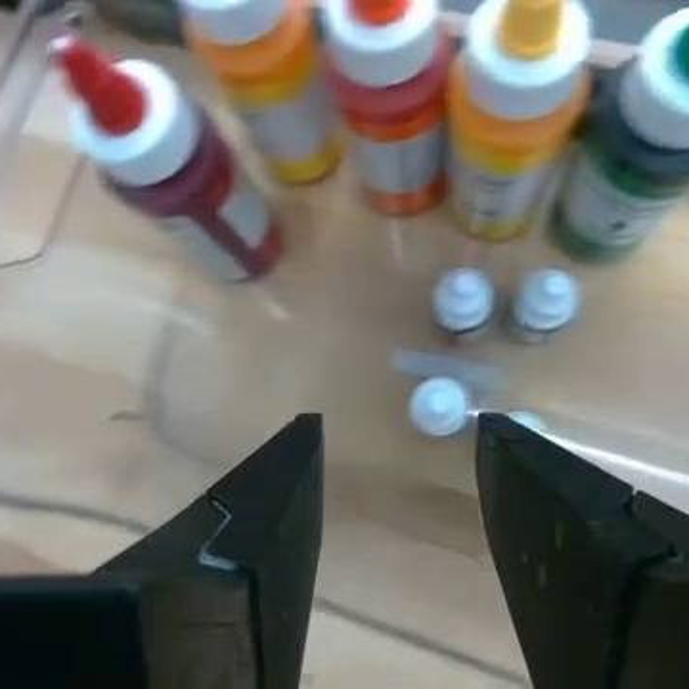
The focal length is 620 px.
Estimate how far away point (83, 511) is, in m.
0.236
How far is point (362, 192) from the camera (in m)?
0.242
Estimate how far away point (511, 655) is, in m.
0.207
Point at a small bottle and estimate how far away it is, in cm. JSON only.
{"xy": [544, 303], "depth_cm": 18.4}
